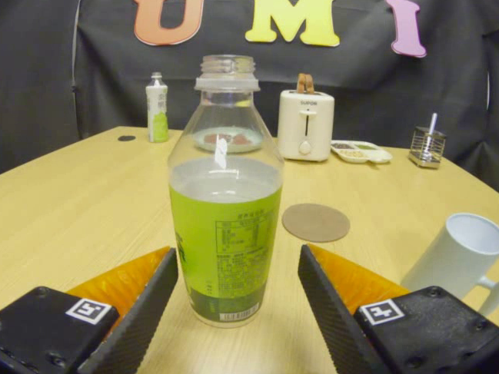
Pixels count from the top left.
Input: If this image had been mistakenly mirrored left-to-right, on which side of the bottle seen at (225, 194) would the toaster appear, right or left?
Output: left
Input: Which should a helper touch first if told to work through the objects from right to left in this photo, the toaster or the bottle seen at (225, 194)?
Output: the toaster
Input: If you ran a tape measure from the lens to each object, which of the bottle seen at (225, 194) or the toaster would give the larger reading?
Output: the toaster
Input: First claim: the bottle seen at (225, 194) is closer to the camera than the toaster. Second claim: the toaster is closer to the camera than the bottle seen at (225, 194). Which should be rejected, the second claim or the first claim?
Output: the second claim
